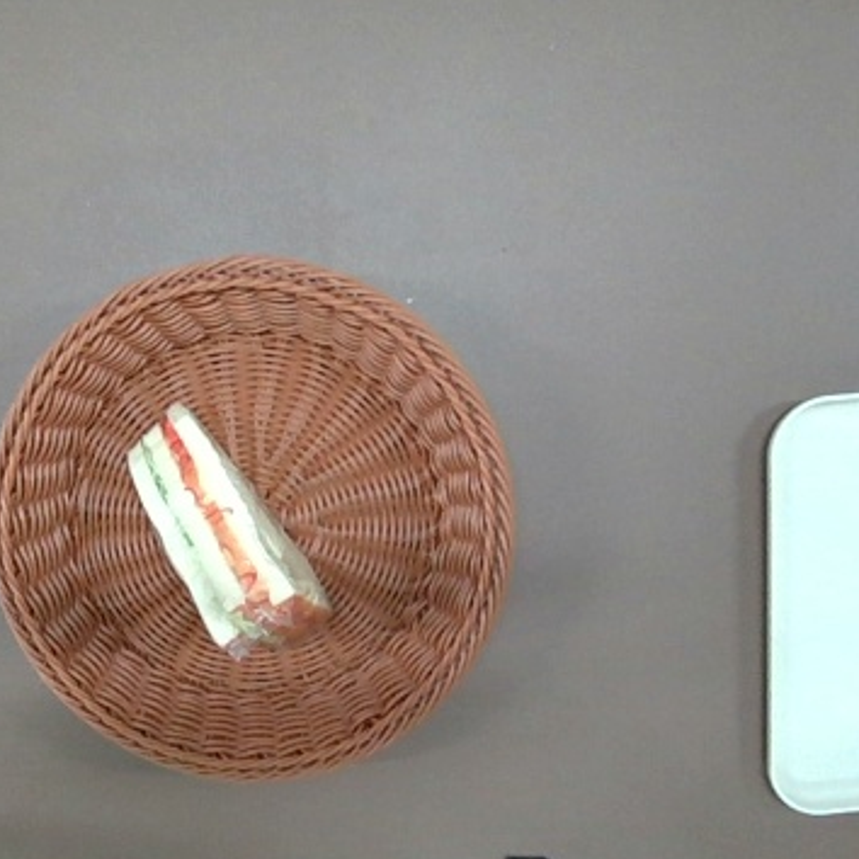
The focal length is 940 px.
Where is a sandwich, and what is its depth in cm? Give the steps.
Location: (226, 539)
Edge pixels: (170, 563), (261, 502)
Apparent size = √((261 - 170)² + (563 - 502)²) = 110 px
True size ≈ 5.7 cm
Distance from the camera = focal length × true size / apparent size = 940 × 5.7 / 110 = 48.7 cm
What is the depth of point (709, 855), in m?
0.62
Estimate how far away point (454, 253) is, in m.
0.55
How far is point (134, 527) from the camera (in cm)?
56.5
